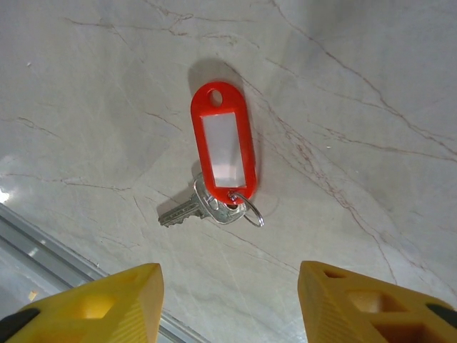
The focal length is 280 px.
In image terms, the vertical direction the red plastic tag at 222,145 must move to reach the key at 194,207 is down.
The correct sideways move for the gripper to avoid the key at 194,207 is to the right.
